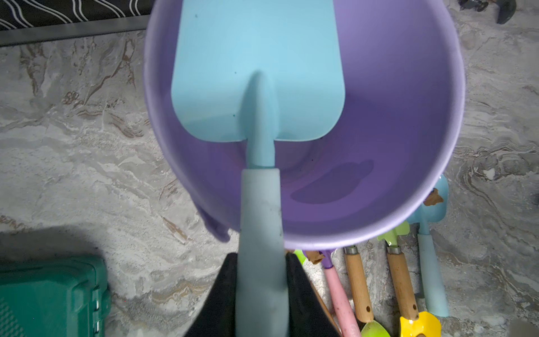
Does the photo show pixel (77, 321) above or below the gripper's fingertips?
below
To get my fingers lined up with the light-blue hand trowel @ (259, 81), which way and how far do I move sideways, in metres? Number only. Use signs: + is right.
-0.004
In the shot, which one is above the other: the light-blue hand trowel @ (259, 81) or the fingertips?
the light-blue hand trowel @ (259, 81)
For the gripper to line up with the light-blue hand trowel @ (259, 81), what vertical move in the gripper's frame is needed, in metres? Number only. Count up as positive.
0.077
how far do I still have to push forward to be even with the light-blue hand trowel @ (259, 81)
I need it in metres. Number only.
0.052
